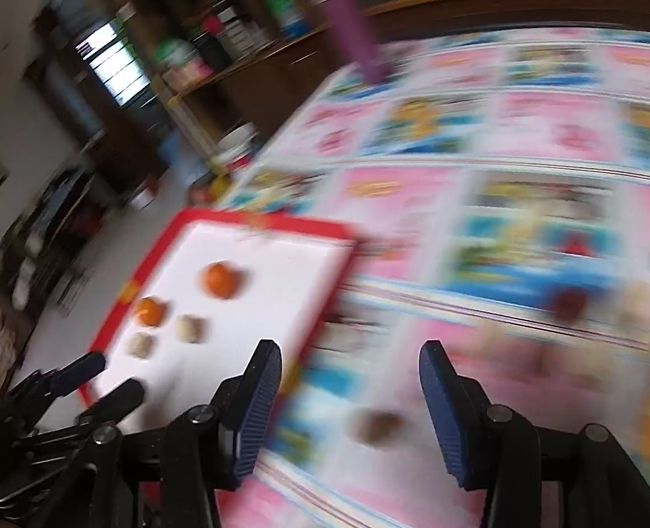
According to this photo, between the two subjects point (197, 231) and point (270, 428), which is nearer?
point (270, 428)

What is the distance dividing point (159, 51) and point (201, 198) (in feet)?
3.377

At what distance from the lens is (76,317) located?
90.72 inches

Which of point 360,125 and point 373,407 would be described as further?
point 360,125

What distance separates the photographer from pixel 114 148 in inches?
121.69

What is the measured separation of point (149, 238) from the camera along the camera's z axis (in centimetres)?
239.1

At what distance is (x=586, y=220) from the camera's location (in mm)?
187

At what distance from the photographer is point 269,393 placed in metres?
0.099

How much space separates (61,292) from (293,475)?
152.89 inches

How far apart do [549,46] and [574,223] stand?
1.108 ft

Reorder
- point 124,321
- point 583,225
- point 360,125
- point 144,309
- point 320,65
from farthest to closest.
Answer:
1. point 320,65
2. point 360,125
3. point 124,321
4. point 144,309
5. point 583,225

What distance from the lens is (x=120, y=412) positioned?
0.169 m

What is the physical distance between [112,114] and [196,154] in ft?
5.243

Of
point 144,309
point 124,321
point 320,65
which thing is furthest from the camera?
point 320,65

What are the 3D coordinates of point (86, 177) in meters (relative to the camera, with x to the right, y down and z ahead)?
(-2.456, -0.855, 2.810)

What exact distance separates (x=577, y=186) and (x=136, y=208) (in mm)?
3546

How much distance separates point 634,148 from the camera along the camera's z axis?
19.2 centimetres

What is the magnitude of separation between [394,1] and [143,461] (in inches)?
54.06

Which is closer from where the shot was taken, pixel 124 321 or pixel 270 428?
pixel 270 428

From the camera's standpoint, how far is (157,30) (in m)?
1.479

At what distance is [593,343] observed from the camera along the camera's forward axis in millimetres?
144

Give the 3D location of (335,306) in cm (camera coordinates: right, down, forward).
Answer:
(0.7, 3.1, 24.9)

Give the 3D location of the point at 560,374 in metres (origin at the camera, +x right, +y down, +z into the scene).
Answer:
(0.125, 0.061, 0.146)
